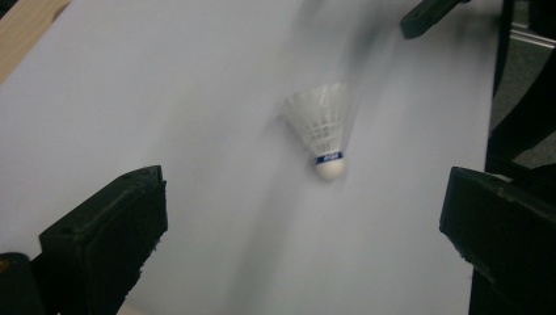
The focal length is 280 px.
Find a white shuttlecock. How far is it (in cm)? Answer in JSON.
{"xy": [317, 105], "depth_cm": 23.8}
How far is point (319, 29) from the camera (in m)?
0.329
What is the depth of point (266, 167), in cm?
27.0
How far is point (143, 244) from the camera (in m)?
0.074
